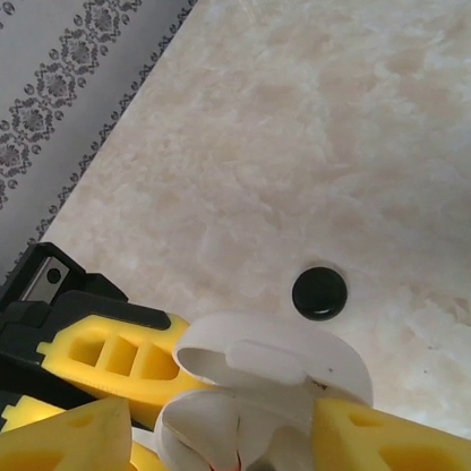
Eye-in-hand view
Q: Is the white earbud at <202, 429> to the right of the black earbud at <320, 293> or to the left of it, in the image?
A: left
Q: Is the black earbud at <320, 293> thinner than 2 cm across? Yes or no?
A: no
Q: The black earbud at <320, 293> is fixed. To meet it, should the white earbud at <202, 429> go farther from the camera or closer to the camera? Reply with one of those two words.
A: farther
